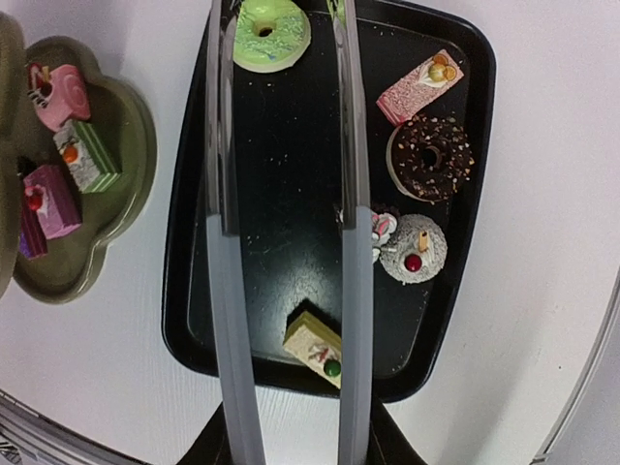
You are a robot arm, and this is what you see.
- Would the grey cupcake get closer to the centre if the camera's view shifted right?
- Yes
- If the green doughnut near (x=271, y=32) were mistakenly moved to exactly where the grey cupcake is, would it shift to the right or left?
- Right
- Viewing the camera frame through a mirror by mistake, on which side of the gripper would the chocolate doughnut near (x=430, y=158) seem to be, right or left?
- Left
